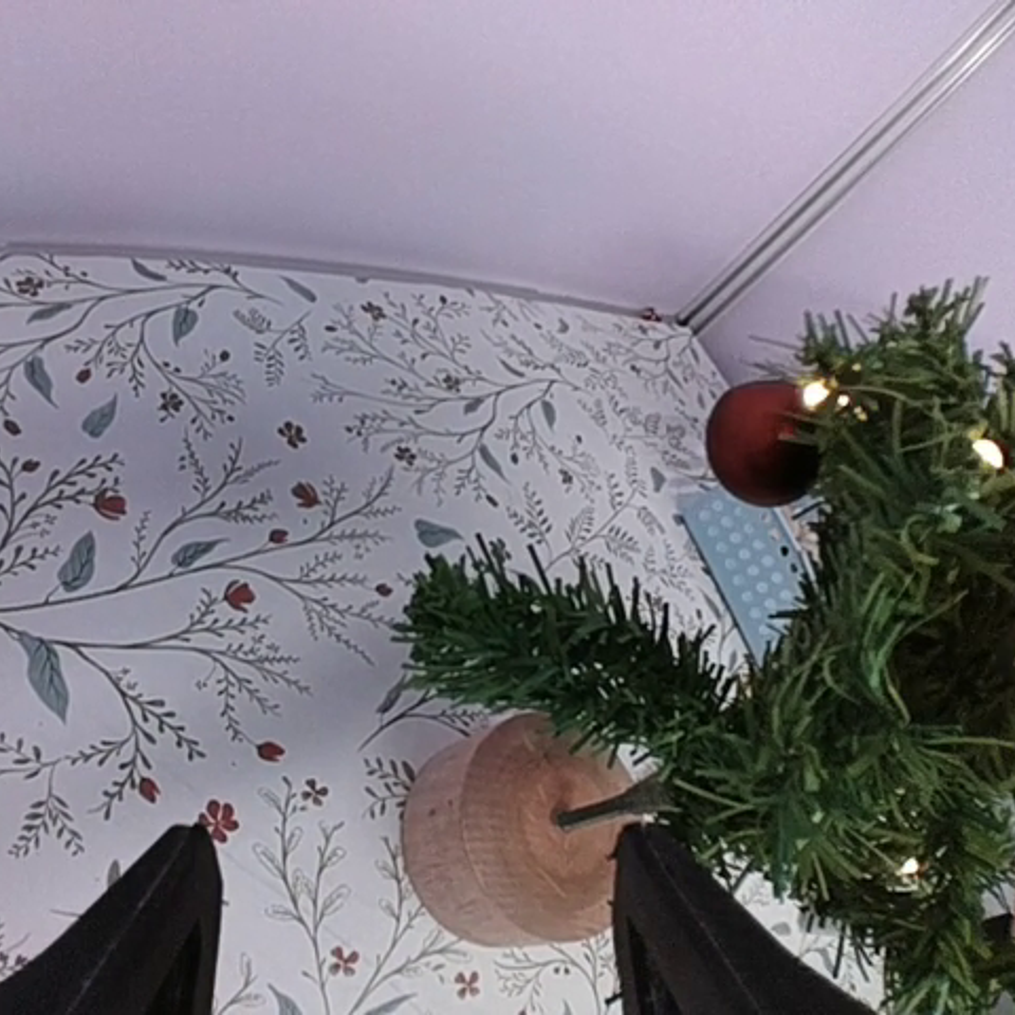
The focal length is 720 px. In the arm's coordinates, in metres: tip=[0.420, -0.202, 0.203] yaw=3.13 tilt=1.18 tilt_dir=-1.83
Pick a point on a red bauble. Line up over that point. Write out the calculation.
Red bauble: at (755, 459)
Going straight down, the gripper lands at: (146, 917)
Gap right in the picture ≈ 0.139 m
Gap up in the picture ≈ 0.141 m
Picture right, in the arm's axes = (cos(yaw), sin(yaw)) = (cos(3.13), sin(3.13)) = (-1.000, 0.012)
Picture up, in the arm's axes = (-sin(yaw), cos(yaw)) = (-0.012, -1.000)
Move = gap right × picture right + gap up × picture up = 0.139 × (-1.000, 0.012) + 0.141 × (-0.012, -1.000) = (-0.141, -0.139) m
New position = tip + move = (0.420, -0.202) + (-0.141, -0.139) = (0.279, -0.341) m
Distance to move = √((-0.141)² + (-0.139)²) = 0.198 m
Lined up already (within 0.02 m)? 0.198 ≥ 0.02, so no
